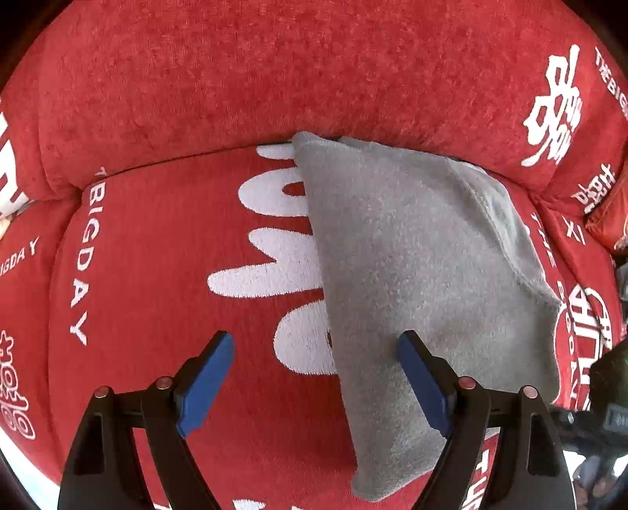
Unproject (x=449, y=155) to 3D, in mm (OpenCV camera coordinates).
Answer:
(159, -130, 234)

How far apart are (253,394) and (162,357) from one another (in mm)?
76

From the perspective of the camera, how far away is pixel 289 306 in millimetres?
174

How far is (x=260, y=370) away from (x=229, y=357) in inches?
2.30

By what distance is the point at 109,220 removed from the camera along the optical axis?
0.18m

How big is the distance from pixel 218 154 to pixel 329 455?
28.4 cm

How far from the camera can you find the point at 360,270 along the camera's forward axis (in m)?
0.15

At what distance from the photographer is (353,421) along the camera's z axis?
0.12 meters

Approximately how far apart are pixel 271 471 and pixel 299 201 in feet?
0.72

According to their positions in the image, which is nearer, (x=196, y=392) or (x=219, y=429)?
(x=196, y=392)

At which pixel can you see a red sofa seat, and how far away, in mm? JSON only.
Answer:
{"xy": [165, 275], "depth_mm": 168}

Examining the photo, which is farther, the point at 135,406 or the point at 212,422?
the point at 212,422

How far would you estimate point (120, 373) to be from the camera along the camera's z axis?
0.457 ft

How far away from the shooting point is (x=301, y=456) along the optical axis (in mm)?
133

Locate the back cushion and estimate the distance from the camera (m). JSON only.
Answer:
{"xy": [236, 79], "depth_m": 0.135}

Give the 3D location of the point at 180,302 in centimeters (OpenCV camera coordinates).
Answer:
(-10.3, 2.9, 16.4)

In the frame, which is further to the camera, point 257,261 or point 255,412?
point 257,261

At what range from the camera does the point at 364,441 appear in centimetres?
11.2

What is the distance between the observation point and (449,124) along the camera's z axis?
7.25 inches
